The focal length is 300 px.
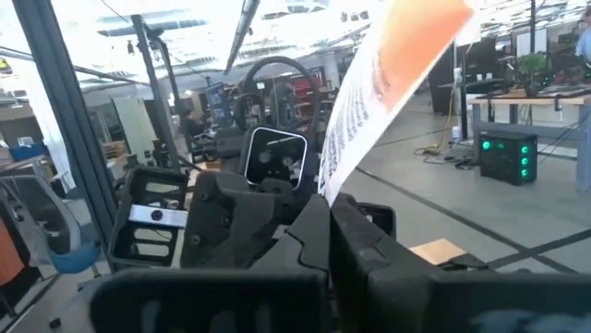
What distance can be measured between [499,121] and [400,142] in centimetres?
158.5

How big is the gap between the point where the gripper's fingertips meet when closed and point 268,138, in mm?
134

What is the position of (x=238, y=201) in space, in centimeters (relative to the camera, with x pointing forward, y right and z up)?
(16.8, -3.2, -1.9)

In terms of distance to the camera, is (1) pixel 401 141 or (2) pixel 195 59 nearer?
(2) pixel 195 59

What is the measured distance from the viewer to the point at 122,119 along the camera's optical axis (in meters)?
3.41

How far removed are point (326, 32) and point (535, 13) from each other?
2558mm

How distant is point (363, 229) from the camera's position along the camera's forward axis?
0.258ft

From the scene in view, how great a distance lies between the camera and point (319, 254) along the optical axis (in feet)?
0.22

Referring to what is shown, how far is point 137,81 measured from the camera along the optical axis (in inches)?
159.14

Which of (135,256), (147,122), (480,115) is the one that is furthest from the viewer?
(480,115)

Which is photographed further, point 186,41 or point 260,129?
point 186,41

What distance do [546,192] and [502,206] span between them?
527mm

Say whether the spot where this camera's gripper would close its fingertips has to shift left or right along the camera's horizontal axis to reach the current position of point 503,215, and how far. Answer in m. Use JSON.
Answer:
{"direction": "right", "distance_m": 1.858}

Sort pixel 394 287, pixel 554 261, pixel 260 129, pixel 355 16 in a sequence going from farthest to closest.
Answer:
pixel 355 16
pixel 554 261
pixel 260 129
pixel 394 287

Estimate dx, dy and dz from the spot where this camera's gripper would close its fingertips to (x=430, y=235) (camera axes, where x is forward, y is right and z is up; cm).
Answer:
(250.5, 115.7, -57.6)

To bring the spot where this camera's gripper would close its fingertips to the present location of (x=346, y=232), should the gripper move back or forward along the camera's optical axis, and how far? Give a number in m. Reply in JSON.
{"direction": "back", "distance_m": 0.033}

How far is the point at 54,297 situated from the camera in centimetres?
242.3

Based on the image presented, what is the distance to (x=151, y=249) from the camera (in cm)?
18.8

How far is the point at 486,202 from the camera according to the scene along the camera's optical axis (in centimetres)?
298.5

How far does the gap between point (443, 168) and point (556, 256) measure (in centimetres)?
192.3

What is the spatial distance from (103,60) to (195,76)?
1.16m

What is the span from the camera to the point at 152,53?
4.09 metres

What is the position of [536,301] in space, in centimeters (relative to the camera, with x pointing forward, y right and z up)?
(3.6, 2.9, -1.6)

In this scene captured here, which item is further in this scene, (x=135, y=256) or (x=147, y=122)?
(x=147, y=122)

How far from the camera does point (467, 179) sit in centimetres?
350.5

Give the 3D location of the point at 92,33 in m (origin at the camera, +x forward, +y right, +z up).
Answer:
(3.846, -2.635, 1.719)

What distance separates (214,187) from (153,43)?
4666mm
